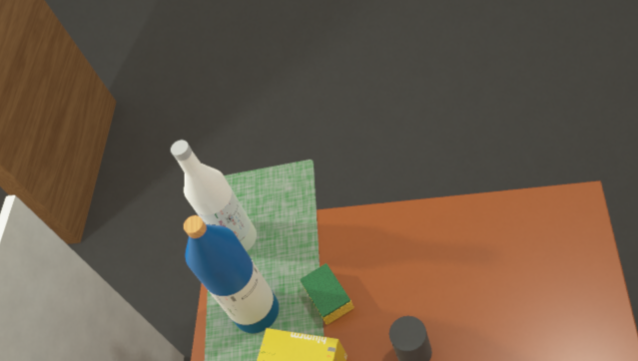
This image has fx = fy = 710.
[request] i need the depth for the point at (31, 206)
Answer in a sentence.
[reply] From where the picture was taken, the point at (31, 206) is about 2.27 meters away.
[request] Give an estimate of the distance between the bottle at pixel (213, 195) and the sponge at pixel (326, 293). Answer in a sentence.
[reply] The straight-line distance between the bottle at pixel (213, 195) and the sponge at pixel (326, 293) is 0.26 meters.
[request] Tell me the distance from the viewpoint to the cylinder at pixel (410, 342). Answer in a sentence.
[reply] The cylinder at pixel (410, 342) is at a depth of 1.12 meters.
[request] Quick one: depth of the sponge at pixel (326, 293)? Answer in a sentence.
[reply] The depth at the sponge at pixel (326, 293) is 1.25 meters.
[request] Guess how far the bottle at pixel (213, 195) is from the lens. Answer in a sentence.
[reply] The distance from the camera to the bottle at pixel (213, 195) is 1.23 meters.
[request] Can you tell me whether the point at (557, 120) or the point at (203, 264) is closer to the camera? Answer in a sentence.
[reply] Looking at the point at (557, 120) and the point at (203, 264), the camera sits closer to the point at (203, 264).
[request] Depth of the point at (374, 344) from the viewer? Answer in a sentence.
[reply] As far as I can tell, the point at (374, 344) is 1.22 meters from the camera.
